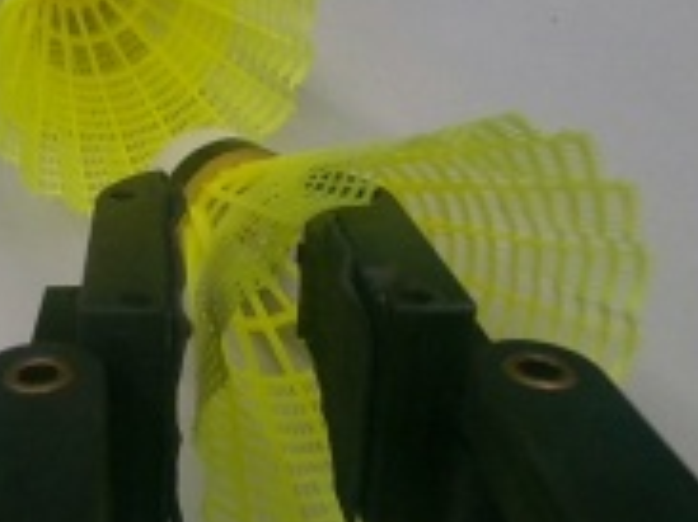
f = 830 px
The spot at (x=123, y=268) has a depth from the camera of 8 centimeters.
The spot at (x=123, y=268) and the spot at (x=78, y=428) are 2 centimeters apart.
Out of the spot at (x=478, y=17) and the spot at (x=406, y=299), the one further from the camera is the spot at (x=478, y=17).
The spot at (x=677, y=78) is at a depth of 20 centimeters.
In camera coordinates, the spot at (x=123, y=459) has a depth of 8 centimeters.
